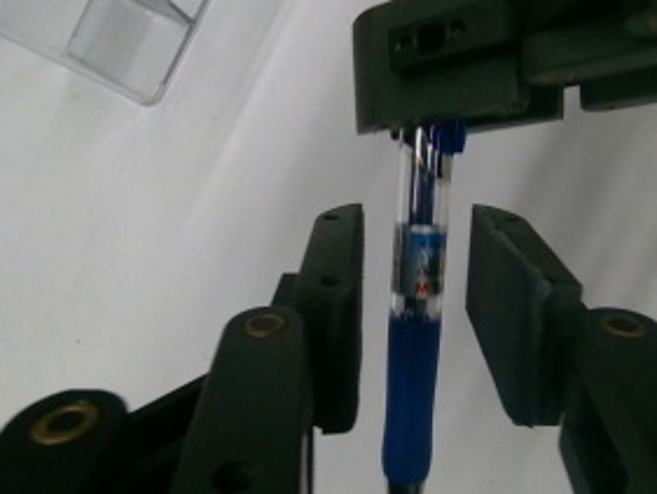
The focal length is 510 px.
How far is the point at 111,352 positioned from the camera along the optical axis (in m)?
0.245

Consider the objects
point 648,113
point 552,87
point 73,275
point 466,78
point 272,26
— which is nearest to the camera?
point 466,78

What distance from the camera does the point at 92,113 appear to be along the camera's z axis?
0.252 meters

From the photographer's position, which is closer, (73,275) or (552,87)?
(552,87)

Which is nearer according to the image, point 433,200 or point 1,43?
point 433,200

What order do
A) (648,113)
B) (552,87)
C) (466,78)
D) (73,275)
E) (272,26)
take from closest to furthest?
1. (466,78)
2. (552,87)
3. (648,113)
4. (272,26)
5. (73,275)

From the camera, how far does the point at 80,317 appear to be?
25.0cm

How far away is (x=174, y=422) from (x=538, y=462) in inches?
6.72

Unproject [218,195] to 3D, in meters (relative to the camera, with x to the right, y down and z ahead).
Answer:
(-0.048, -0.023, 0.233)

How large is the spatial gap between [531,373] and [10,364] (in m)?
0.261

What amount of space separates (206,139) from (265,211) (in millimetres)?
44

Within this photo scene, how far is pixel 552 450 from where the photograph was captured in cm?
19.0

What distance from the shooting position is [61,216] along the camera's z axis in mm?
254

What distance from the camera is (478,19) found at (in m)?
0.070

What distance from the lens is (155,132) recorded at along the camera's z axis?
243 millimetres

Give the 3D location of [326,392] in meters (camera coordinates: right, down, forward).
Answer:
(0.000, 0.023, 0.080)

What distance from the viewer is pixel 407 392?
0.305 feet

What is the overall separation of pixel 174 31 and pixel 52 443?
0.224 meters

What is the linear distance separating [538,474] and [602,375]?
0.160 metres

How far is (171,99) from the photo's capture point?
9.51 inches

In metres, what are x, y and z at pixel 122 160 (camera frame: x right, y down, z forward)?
(-0.095, -0.040, 0.247)

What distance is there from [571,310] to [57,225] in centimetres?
24.7
